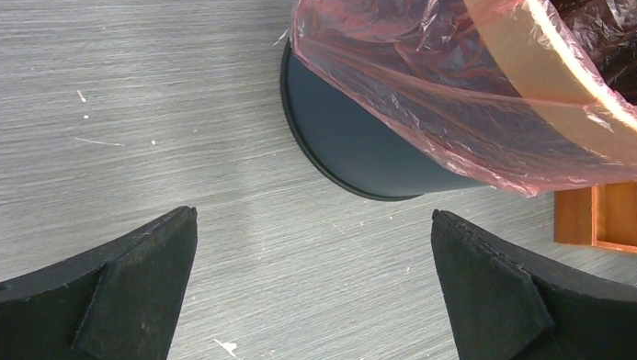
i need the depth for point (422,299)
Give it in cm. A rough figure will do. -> 42 cm
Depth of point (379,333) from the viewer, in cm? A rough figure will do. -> 40 cm
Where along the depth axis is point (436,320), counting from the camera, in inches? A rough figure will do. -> 17 in
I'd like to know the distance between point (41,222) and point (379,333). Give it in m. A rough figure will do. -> 0.31 m
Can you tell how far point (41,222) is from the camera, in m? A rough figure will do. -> 0.31 m
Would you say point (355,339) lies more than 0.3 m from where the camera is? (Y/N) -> Y
